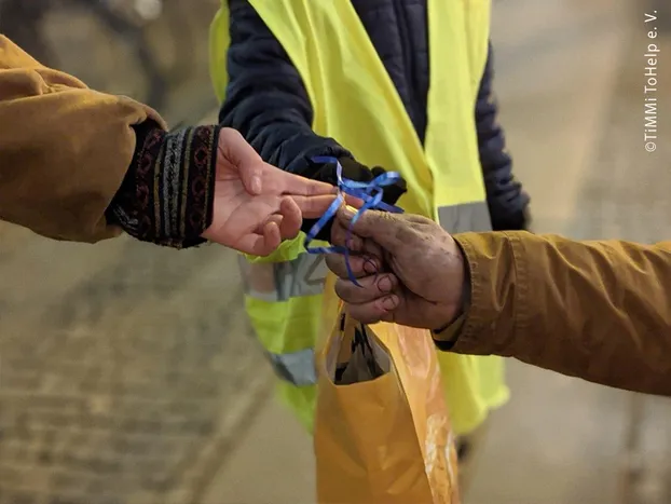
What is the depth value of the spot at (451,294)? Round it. Its depth is about 80 cm.
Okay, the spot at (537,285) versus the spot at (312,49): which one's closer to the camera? Pretty sure it's the spot at (537,285).
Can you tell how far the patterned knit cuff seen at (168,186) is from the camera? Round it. I'd say 80 cm.
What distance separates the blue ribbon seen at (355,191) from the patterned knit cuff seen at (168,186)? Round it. approx 14 cm
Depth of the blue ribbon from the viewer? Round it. Maybe 85 cm.
